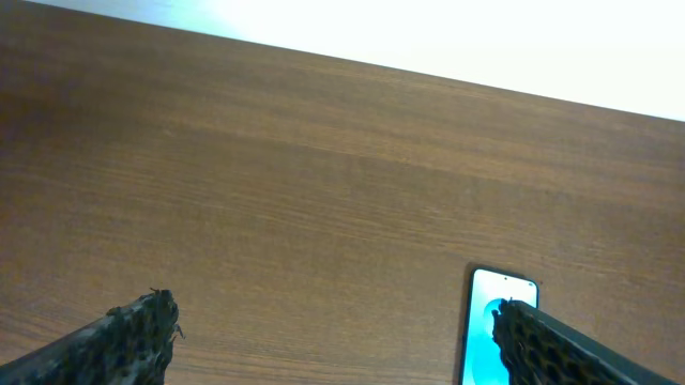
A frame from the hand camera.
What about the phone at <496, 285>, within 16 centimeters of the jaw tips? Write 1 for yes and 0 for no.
0

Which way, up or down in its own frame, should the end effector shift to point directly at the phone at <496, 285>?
down

